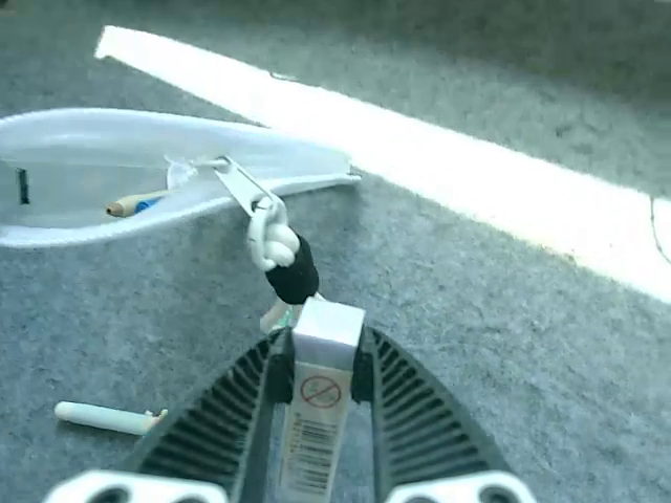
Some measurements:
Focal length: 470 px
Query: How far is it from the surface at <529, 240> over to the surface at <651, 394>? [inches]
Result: 4.3
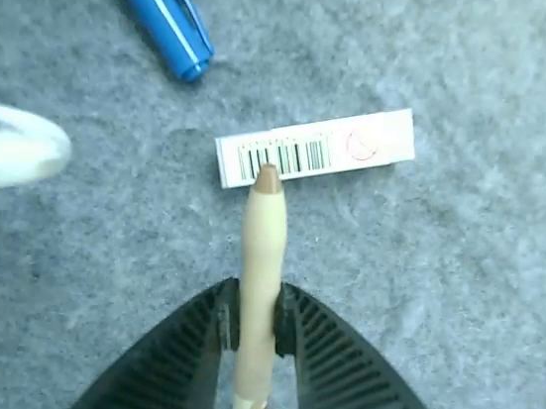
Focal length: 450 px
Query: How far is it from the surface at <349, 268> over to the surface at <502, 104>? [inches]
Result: 3.0
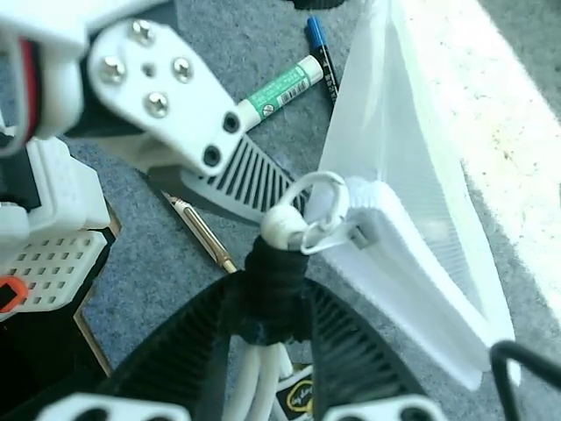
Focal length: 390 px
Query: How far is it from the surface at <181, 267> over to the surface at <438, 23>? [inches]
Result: 11.2
